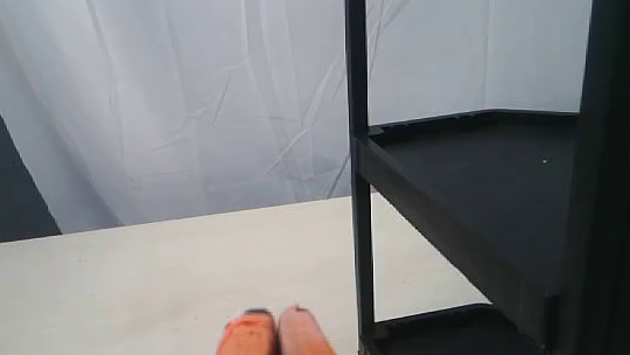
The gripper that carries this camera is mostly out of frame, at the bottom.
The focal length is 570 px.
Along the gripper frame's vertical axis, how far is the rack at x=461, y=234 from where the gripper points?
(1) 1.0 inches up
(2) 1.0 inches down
(2) 1.0 inches down
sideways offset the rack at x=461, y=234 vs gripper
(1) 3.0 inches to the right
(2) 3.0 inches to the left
(1) 3.0 inches to the right
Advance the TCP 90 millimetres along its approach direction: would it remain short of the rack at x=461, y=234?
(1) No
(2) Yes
(2) Yes
